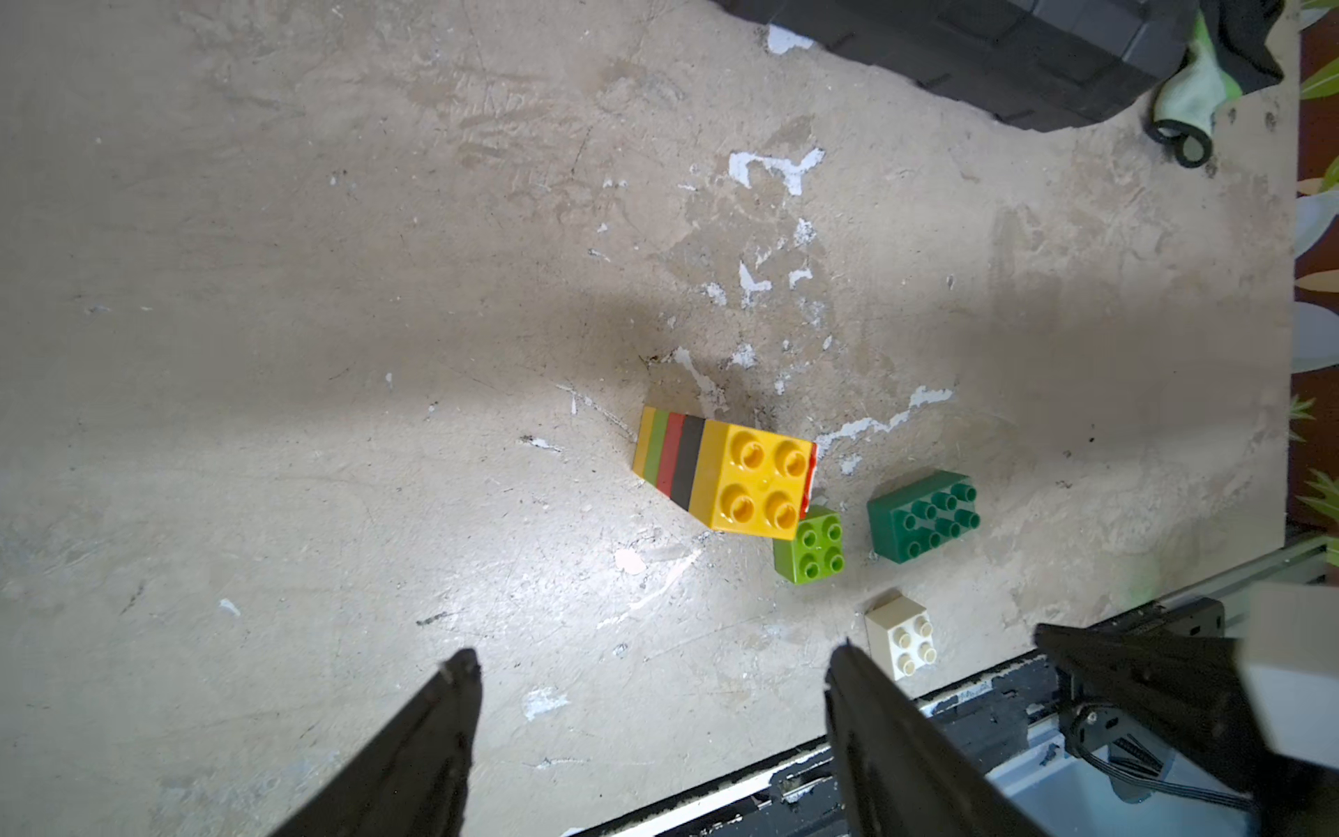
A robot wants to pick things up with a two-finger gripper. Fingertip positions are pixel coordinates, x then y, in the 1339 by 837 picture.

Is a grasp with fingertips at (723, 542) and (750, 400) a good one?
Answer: Yes

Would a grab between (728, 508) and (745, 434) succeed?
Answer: No

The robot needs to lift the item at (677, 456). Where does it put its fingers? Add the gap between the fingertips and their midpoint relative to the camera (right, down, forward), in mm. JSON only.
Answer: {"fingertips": [[711, 561], [749, 379]], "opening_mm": 66, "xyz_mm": [25, 21, 176]}

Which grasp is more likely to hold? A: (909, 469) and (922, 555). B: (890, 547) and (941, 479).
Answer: A

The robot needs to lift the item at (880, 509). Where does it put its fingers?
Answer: [[883, 469], [891, 579]]

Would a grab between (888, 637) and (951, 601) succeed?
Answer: No

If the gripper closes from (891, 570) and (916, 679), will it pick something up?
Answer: Yes

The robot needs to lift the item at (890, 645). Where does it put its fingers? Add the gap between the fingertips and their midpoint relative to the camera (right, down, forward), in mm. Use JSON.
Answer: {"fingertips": [[854, 662], [931, 605]], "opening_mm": 64, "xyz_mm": [143, 130, 292]}

